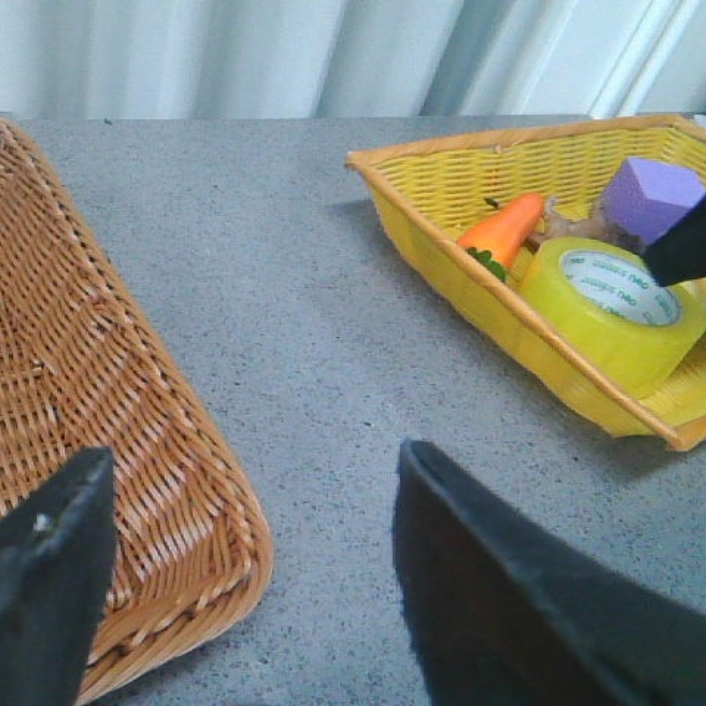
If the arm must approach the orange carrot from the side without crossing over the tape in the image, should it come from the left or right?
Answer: left
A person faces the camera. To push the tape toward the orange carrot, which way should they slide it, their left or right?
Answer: right
